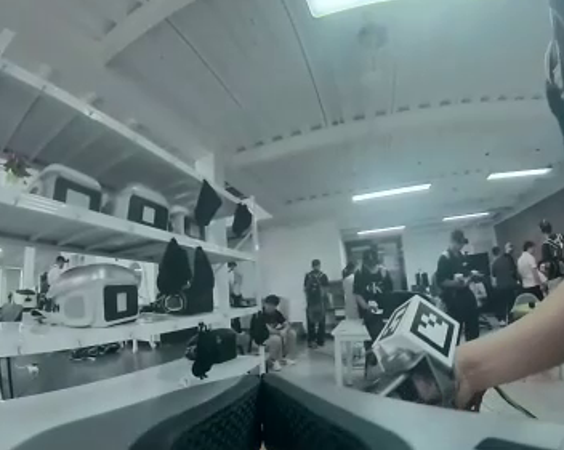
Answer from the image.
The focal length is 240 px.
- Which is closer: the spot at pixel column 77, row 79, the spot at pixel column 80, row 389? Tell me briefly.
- It looks like the spot at pixel column 80, row 389 is nearer.
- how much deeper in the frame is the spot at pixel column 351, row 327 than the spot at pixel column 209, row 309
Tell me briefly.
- Around 0.62 meters deeper.
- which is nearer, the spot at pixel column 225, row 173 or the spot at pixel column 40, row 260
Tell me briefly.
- The spot at pixel column 225, row 173, it seems.
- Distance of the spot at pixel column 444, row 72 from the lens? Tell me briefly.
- Its depth is about 1.92 meters.
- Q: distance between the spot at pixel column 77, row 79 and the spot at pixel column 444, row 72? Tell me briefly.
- Approximately 3.00 meters.
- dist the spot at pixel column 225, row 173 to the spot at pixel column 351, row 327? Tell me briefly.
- roughly 2.45 meters
